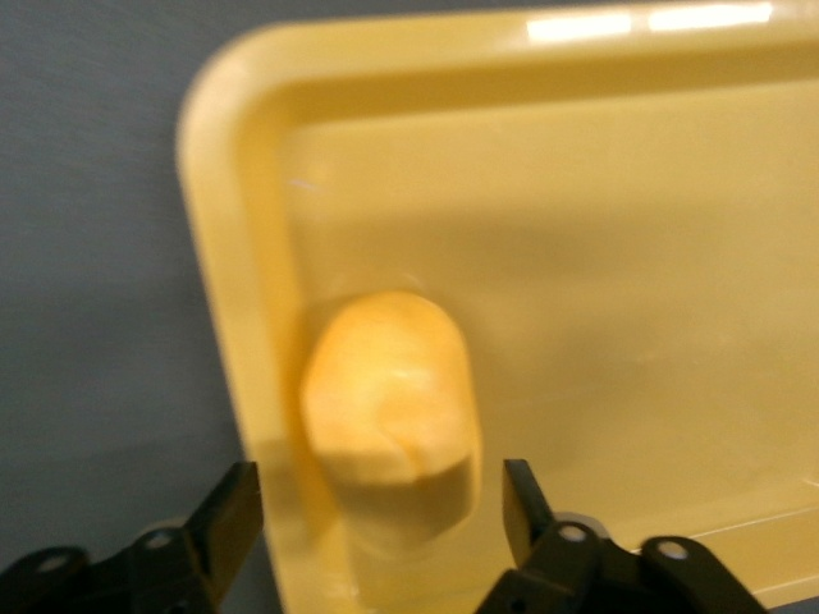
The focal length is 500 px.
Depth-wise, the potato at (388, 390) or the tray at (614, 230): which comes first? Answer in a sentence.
Looking at the potato at (388, 390) and the tray at (614, 230), what sits nearer the lens is the potato.
